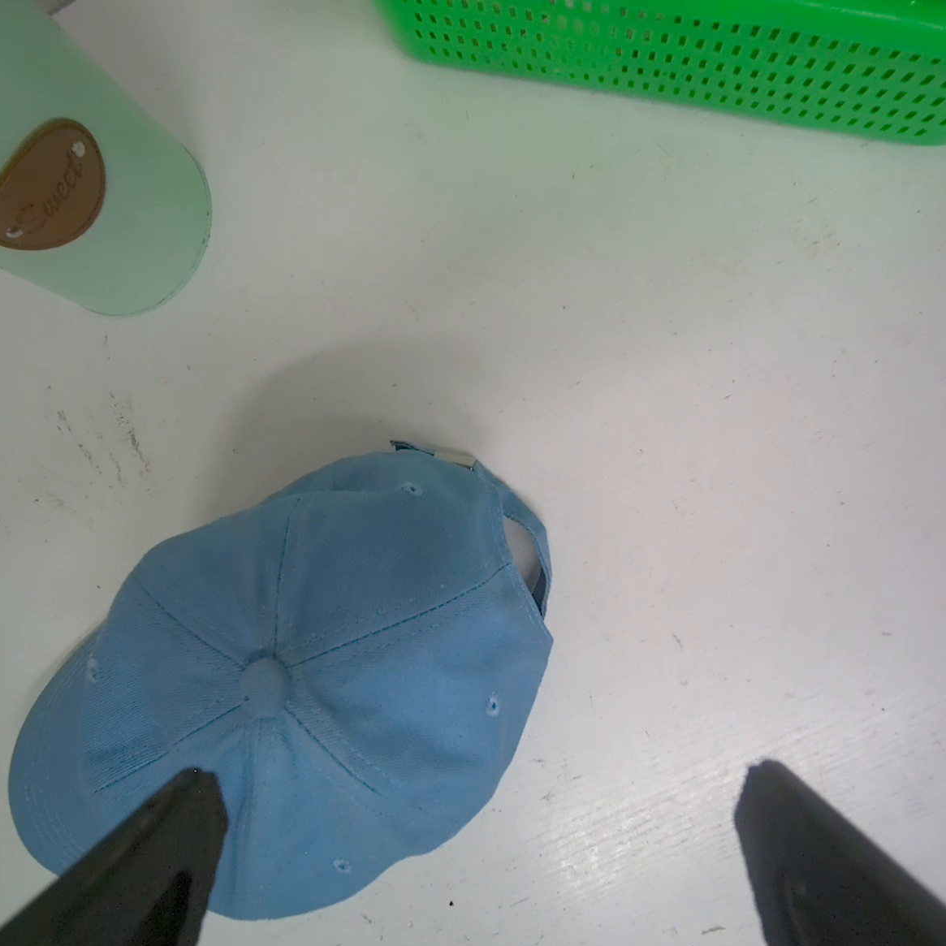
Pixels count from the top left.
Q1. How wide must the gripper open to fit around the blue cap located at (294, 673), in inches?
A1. Something like 5.1 inches.

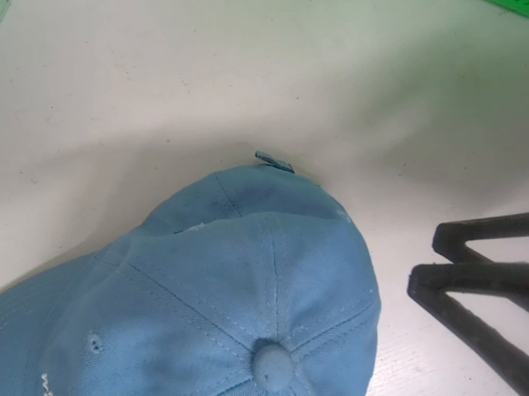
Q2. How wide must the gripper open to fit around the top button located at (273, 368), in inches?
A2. Something like 0.7 inches.

